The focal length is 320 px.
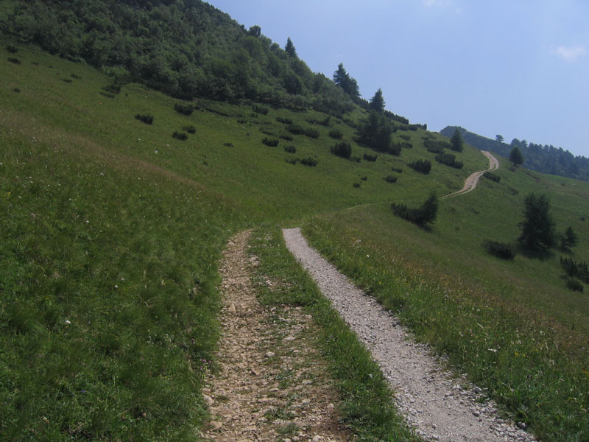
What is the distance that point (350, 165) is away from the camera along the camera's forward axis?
7312 cm

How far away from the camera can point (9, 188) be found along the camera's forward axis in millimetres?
10047

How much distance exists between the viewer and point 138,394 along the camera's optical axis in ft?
18.0

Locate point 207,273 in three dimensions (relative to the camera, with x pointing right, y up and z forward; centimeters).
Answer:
(-342, -208, 1276)

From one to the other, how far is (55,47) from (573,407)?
100 metres

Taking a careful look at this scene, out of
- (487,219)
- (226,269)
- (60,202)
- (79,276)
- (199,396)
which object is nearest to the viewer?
(199,396)

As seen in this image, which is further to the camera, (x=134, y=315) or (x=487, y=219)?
(x=487, y=219)

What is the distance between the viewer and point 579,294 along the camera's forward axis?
42.3 meters

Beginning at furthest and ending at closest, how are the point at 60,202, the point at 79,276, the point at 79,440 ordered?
1. the point at 60,202
2. the point at 79,276
3. the point at 79,440

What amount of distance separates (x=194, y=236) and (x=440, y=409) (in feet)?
43.0

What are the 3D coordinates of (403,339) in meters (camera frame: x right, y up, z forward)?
(3.03, -3.27, 8.95)

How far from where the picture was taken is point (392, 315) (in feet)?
34.1

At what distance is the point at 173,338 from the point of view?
759cm

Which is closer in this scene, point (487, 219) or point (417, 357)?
point (417, 357)

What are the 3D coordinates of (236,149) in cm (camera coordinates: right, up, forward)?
(-984, 1209, 5497)

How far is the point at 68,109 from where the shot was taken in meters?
36.9

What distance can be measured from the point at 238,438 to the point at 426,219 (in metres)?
52.1

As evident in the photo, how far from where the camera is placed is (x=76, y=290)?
7.16m

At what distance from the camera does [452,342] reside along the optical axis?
8.12 metres

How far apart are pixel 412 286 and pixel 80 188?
44.9 ft

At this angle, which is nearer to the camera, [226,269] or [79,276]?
[79,276]

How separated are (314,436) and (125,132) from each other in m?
41.1

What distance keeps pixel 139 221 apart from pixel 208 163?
98.3 ft
